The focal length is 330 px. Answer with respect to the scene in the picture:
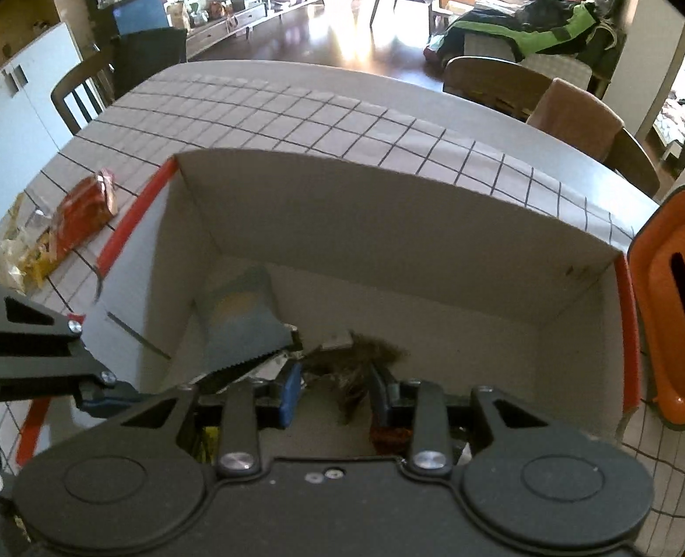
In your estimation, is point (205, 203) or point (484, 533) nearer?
point (484, 533)

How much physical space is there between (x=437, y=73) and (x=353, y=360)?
255.6 cm

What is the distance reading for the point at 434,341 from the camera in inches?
8.81

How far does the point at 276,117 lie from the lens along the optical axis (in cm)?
37.5

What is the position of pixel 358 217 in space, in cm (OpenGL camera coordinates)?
(0.9, 3.6, -19.2)

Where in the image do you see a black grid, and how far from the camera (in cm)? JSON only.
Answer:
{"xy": [297, 119], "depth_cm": 36.9}

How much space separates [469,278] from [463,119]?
27.9 cm

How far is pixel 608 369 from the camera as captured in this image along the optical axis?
0.121 metres

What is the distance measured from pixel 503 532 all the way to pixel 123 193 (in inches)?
16.88

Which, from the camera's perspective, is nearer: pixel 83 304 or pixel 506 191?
pixel 83 304

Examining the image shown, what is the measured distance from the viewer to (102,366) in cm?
11.3

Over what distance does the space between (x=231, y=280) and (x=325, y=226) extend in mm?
94

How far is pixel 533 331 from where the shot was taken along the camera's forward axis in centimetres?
22.1

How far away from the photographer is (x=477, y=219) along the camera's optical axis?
0.164 m

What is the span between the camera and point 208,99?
0.416m

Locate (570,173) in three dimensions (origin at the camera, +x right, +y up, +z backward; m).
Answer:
(0.292, 0.137, -0.328)

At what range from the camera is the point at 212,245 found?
9.89 inches
